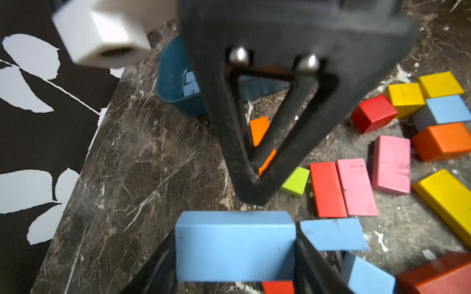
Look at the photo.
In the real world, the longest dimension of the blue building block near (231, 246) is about 5.9 centimetres.
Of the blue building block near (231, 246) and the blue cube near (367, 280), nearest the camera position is the blue building block.
